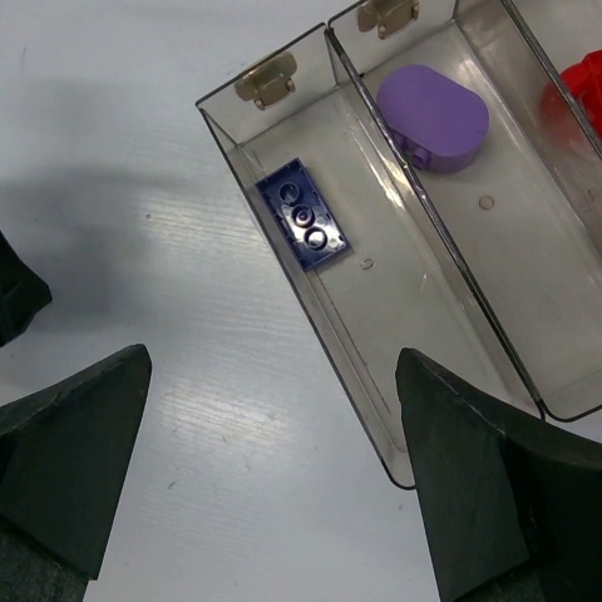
Which side of the purple lego at column 438, row 119, left or right in the camera view, faces away from the dark blue lego at column 296, row 203? Answer in JSON.

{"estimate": "right"}

Placing cropped thumbnails of the dark blue lego at column 296, row 203 and the purple lego at column 438, row 119 side by side in their original left-to-right order, which would be at the right end, the dark blue lego at column 296, row 203 or the purple lego at column 438, row 119? Answer in JSON.

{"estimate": "the purple lego"}

